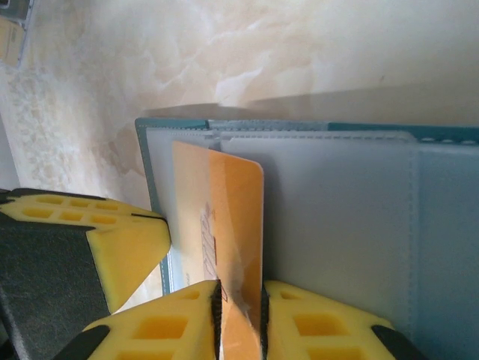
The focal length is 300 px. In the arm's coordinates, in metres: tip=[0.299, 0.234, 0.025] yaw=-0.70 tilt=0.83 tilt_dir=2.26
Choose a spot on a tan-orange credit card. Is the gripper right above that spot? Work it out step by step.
Tan-orange credit card: at (218, 185)
Where the gripper would land: (244, 292)
Offset right in the image ~ -0.013 m
Offset up in the image ~ 0.032 m
Image right, in the arm's axes = (cos(yaw), sin(yaw)) = (cos(-0.70), sin(-0.70)) = (0.765, -0.644)
Image up, in the arm's axes = (-sin(yaw), cos(yaw)) = (0.644, 0.765)
Move = offset right * image right + offset up * image up = -0.013 * (0.765, -0.644) + 0.032 * (0.644, 0.765) = (0.011, 0.033) m
New position = tip + move = (0.299, 0.234) + (0.011, 0.033) = (0.310, 0.267) m
Distance to move = sqrt(0.011**2 + 0.033**2) = 0.035 m
Lined up (within 0.02 m)? 0.035 >= 0.02, so no
